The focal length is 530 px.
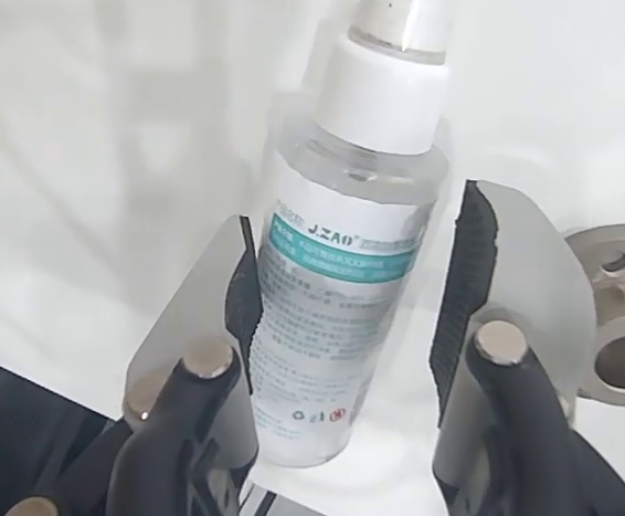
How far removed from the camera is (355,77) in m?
0.09

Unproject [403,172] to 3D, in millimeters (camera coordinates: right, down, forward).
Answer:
(16, -16, 97)

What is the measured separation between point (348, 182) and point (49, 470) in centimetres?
72.9

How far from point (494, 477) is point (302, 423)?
5.9 centimetres

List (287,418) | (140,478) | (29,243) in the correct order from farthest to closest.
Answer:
(29,243)
(287,418)
(140,478)

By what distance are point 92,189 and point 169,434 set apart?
0.12 meters

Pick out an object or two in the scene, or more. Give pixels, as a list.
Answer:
- small clear spray bottle (343, 242)

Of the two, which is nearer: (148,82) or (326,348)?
(326,348)

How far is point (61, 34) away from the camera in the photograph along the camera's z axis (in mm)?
148

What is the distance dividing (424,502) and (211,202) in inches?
5.54

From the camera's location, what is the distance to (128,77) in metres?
0.15

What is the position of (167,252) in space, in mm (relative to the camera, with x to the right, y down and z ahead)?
(-48, -2, 177)

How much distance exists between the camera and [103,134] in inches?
6.31

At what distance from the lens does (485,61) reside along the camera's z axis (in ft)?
0.40

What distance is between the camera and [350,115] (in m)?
0.09

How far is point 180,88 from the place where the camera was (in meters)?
0.15

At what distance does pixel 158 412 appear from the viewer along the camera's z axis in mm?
81

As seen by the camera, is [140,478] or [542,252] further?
[542,252]
